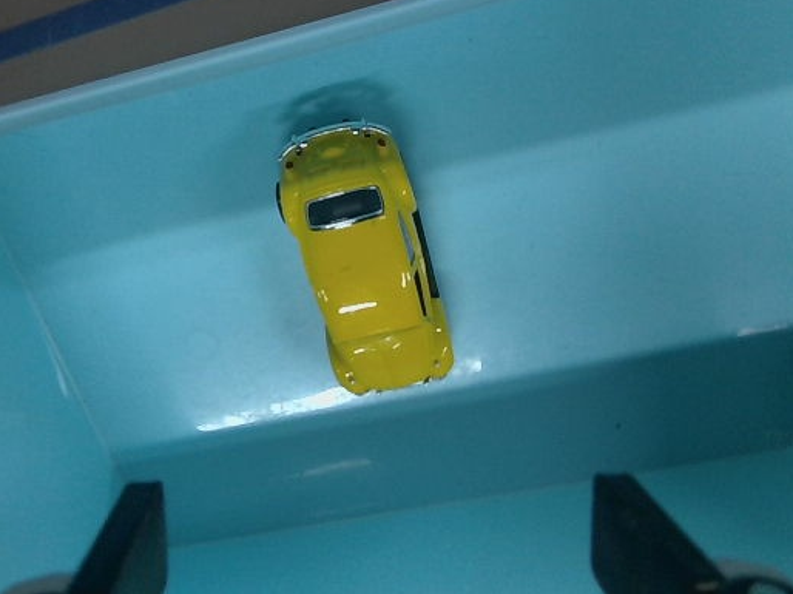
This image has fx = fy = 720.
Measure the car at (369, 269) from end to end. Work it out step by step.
Real size ≈ 10.2 cm
Endpoints: (321, 127), (408, 385)
Size in pixels = √((408 - 321)² + (385 - 127)²) = 272 px
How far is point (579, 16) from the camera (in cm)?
23.9
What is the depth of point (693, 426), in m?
0.30
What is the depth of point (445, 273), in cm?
28.0
